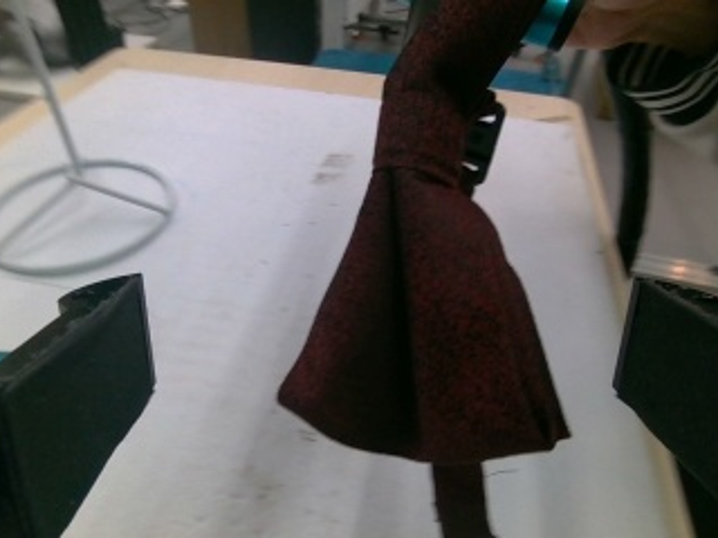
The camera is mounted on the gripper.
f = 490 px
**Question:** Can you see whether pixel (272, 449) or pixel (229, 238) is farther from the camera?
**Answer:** Pixel (229, 238).

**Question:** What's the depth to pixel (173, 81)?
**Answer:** 52cm.

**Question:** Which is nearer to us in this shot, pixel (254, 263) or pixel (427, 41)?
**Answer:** Pixel (427, 41).

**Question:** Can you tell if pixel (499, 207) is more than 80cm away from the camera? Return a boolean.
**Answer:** False

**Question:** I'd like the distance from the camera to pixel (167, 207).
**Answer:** 36cm.

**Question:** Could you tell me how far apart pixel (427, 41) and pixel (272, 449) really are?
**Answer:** 19cm.

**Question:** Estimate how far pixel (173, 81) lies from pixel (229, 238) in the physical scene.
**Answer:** 28cm.

